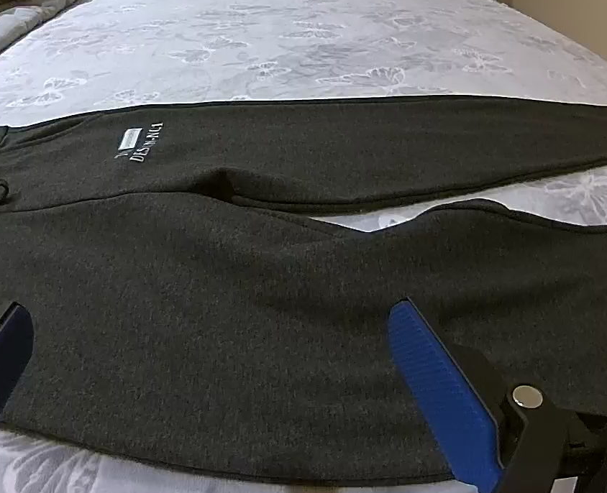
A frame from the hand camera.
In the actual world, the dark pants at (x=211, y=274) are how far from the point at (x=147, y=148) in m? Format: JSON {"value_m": 0.174}
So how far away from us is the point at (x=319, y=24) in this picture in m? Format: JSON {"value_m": 0.736}
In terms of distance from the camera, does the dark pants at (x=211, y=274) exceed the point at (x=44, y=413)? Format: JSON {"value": true}
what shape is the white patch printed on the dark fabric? roughly a small rectangle
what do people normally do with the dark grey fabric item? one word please wear
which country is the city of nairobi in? kenya
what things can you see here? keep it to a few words dark pants, patterned bedspread, blue and black gripper
